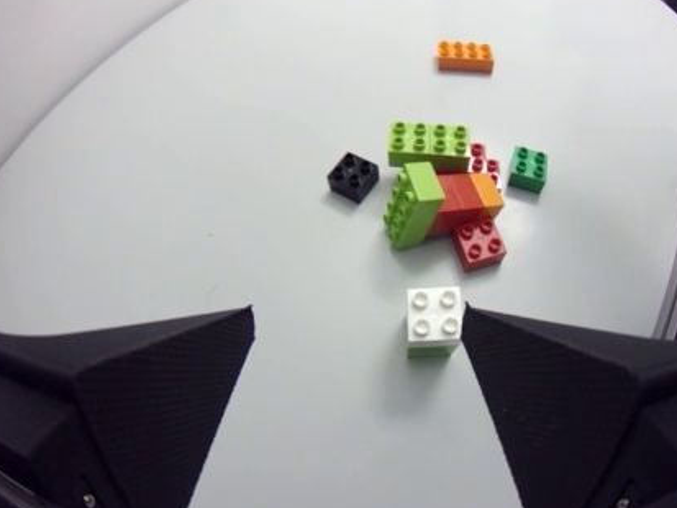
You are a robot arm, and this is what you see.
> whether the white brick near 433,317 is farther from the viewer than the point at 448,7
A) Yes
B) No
B)
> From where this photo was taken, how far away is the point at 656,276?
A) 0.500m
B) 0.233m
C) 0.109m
B)
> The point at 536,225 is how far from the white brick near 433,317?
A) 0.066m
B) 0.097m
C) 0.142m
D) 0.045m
C)
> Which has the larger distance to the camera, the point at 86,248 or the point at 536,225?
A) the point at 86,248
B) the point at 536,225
A)
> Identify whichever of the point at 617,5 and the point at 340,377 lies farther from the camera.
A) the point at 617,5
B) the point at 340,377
A)
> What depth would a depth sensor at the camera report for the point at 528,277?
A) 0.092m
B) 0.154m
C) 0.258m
C)
